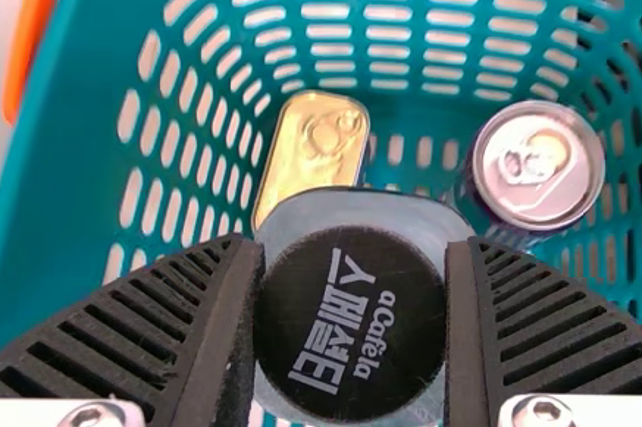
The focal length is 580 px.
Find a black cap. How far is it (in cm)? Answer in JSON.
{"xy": [351, 301], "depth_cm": 11.2}
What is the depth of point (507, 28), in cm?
31.1
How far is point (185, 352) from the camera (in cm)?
8.7
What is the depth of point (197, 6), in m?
0.277
